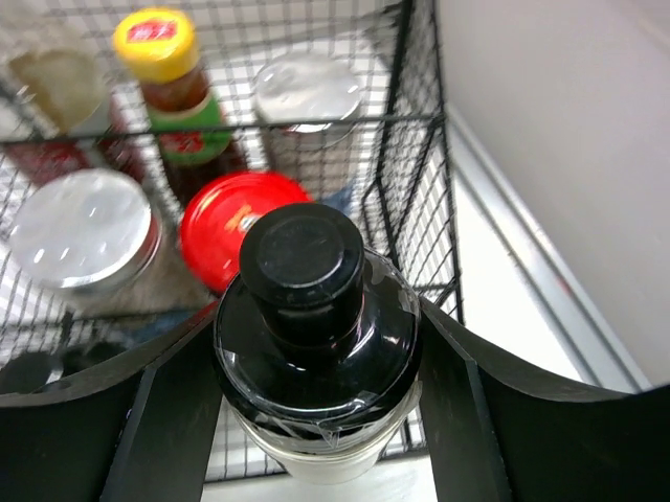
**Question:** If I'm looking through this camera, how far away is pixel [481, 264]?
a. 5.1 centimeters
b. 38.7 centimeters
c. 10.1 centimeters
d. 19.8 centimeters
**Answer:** b.

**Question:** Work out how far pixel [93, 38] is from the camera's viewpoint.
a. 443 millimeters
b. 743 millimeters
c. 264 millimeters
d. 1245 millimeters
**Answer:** a.

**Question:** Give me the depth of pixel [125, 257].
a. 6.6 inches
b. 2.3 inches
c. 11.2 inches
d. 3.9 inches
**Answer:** a.

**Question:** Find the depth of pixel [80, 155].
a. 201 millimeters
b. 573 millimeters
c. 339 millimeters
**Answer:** a.

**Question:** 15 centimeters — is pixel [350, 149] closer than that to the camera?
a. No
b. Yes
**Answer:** a.

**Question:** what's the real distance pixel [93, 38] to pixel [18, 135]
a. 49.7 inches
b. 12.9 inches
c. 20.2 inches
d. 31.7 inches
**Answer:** b.

